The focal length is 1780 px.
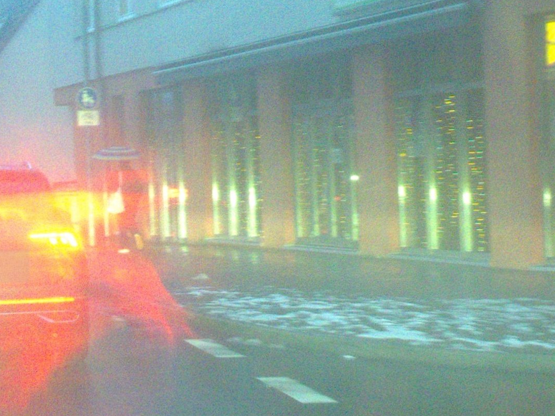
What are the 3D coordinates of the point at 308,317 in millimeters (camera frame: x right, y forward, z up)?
(280, 16157, -987)

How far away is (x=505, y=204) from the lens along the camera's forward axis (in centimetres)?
2103

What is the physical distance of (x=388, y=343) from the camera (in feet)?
48.4

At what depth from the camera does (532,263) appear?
2050 cm

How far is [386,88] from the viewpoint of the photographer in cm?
2434

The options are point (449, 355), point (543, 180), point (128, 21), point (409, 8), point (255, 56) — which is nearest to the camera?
point (449, 355)

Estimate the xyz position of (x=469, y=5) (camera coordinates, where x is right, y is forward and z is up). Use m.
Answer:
(2.31, 21.30, 2.41)

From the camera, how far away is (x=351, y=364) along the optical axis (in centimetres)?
1490

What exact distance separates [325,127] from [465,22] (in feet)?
18.9

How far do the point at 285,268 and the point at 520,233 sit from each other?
26.8ft

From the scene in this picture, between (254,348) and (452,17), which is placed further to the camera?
(452,17)

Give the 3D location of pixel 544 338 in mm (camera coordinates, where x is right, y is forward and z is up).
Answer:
(2207, 14668, -1067)

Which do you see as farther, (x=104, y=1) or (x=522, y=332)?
(x=104, y=1)

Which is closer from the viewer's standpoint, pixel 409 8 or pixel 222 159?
pixel 409 8

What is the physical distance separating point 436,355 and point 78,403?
3.01m

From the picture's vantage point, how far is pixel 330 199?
27.0 metres

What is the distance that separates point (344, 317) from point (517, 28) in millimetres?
5658

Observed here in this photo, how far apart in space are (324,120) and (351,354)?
12.2 meters

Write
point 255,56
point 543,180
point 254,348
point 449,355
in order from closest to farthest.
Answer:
point 449,355, point 254,348, point 543,180, point 255,56

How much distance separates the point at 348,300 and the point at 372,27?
7819 millimetres

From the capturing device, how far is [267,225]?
2968 cm

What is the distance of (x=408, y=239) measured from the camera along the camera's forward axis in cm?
2397

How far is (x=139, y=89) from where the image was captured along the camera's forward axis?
33.8m
